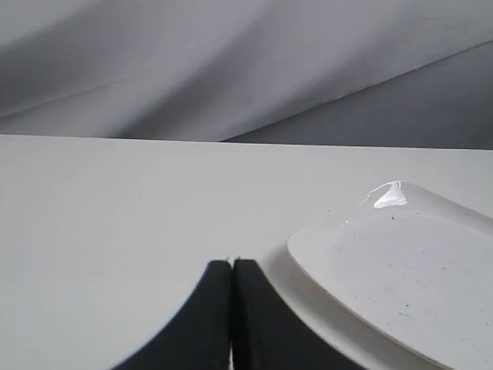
From the wrist camera view, is the glossy plate at pixel x=417, y=285 on the gripper's left side? Return a boolean.
false

how far do I still have to push forward to be even with the glossy plate at pixel x=417, y=285
Measure in mm.
202 millimetres

